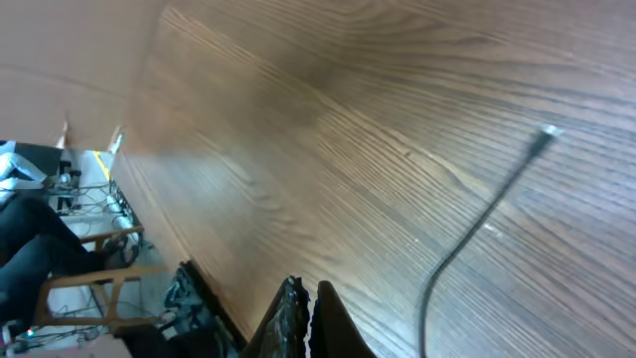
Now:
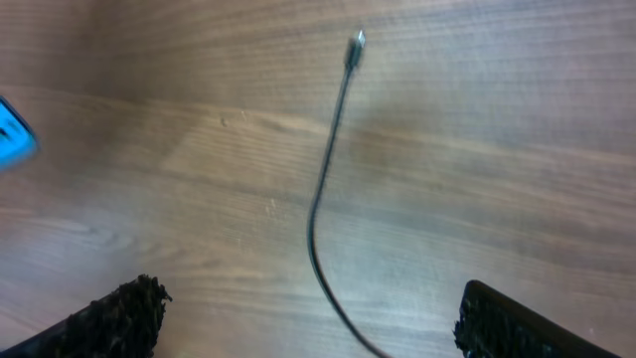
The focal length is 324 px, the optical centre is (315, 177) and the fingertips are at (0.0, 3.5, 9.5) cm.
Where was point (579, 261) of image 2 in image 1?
out of view
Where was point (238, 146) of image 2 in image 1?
[410, 181]
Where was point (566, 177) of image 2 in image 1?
out of view
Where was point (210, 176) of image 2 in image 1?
[371, 191]
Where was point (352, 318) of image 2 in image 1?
out of view
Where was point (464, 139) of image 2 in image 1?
out of view
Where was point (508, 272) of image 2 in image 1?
out of view
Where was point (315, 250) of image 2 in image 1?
[428, 300]
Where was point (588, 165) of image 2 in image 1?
out of view
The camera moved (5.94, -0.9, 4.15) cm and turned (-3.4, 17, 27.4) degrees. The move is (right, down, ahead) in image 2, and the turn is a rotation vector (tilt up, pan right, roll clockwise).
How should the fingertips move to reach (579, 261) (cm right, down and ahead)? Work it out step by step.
Same point in image 1: out of view, so can't triangulate
Estimated depth ~ 24.6 cm
Right of the camera ~ 20.4 cm
Down from the camera ~ 6.4 cm
Offset = (right, down, depth) - fingertips = (20.4, 6.4, 24.6) - (0.0, 3.5, 9.5) = (20.4, 2.9, 15.1) cm
Between the fingers? no
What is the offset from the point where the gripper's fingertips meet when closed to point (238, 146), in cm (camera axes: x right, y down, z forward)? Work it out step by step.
Same point in image 1: (410, 181)
Lens distortion: small
Corrected for the turn = (410, 181) rotated by (3.4, -17, -27.4) degrees = (302, 142)
Parallax in x = 302 - 238 = 64 px
Pixels from centre = 302 - 315 = -13 px
Depth = (focal length * move right - pixels from centre * move ahead) / parallax = (324 * 5.94 - (-13) * 4.15) / 64 = (1924.56 - (-53.95)) / 64 = 1978.51 / 64 = 30.9 cm
Right of the camera = (x - centre x) * depth / focal length = (238 - 315) * 30.9 / 324 = -7.3 cm
Down from the camera = (y - centre y) * depth / focal length = (146 - 177) * 30.9 / 324 = -3.0 cm
Offset = (right, down, depth) - fingertips = (-7.3, -3.0, 30.9) - (0.0, 3.5, 9.5) = (-7.3, -6.5, 21.4) cm
Between the fingers? no
